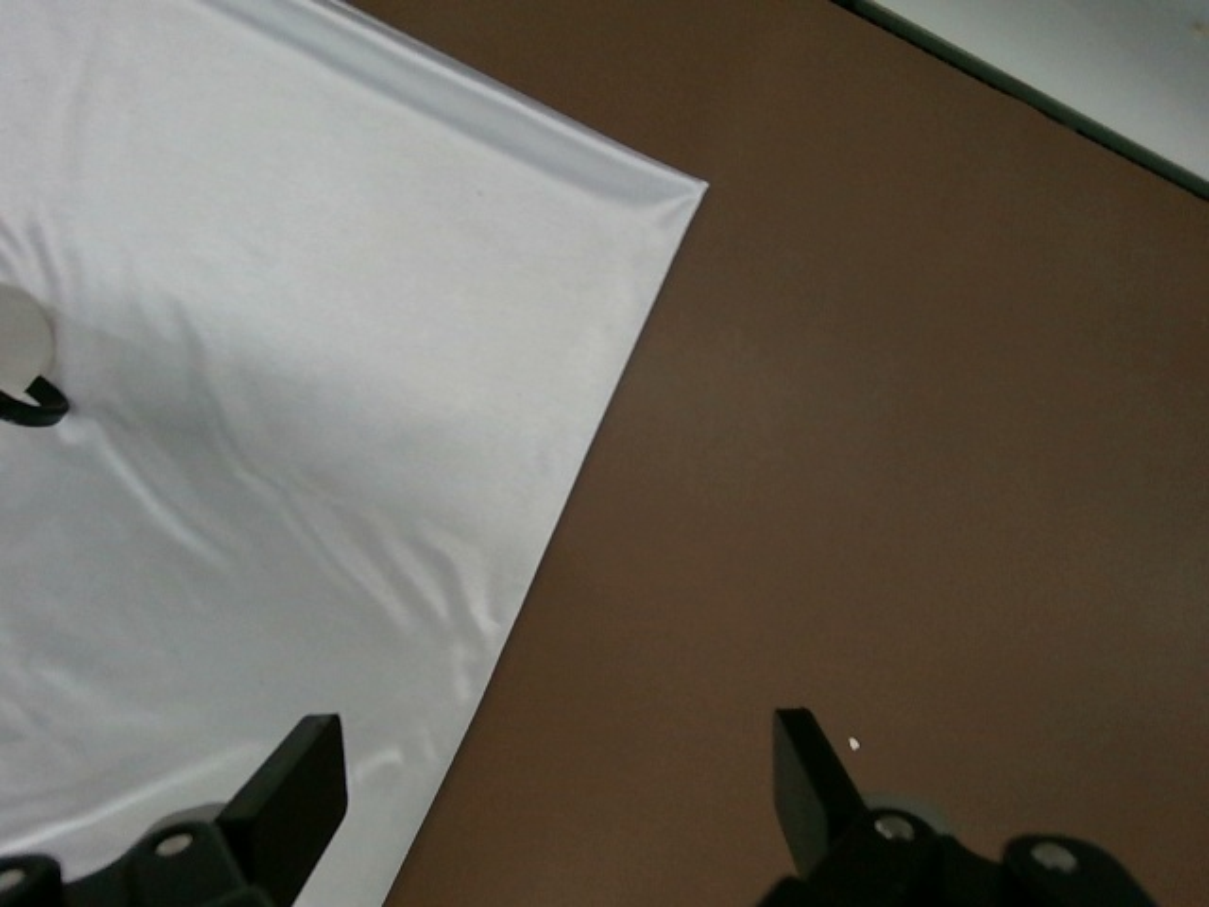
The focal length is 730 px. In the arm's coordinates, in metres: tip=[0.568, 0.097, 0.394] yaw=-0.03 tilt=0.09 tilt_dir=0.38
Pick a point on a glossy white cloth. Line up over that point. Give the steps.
Glossy white cloth: at (346, 282)
Spot straight below the gripper: (544, 495)
Gap right in the picture ≈ -0.142 m
Gap up in the picture ≈ 0.160 m
Picture right, in the arm's axes = (cos(yaw), sin(yaw)) = (cos(-0.03), sin(-0.03)) = (1.000, -0.030)
Picture up, in the arm's axes = (-sin(yaw), cos(yaw)) = (0.030, 1.000)
Move = gap right * picture right + gap up * picture up = -0.142 * (1.000, -0.030) + 0.160 * (0.030, 1.000) = (-0.137, 0.164) m
Goal = tip + move = (0.568, 0.097) + (-0.137, 0.164) = (0.431, 0.261) m
Length of the move = sqrt((-0.137)^2 + 0.164^2) = 0.214 m
Lined up to begin with (within 0.02 m)? 0.214 >= 0.02, so no
